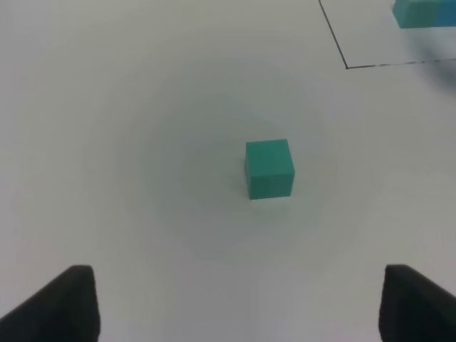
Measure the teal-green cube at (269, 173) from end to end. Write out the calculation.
True span: about 5.6 cm
Edges: (267, 140), (272, 197)
Span in the image = sqrt((272 - 267)^2 + (197 - 140)^2) = 57 px
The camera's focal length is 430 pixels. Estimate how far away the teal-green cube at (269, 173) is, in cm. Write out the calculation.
Depth = focal length * true span / span in the image = 430 * 5.6 / 57 = 42.2 cm
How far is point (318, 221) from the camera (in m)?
0.411
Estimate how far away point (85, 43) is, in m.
0.562
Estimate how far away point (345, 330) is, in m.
0.352
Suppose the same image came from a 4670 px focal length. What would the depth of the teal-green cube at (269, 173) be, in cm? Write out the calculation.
Depth = focal length * true span / span in the image = 4670 * 5.6 / 57 = 458.8 cm
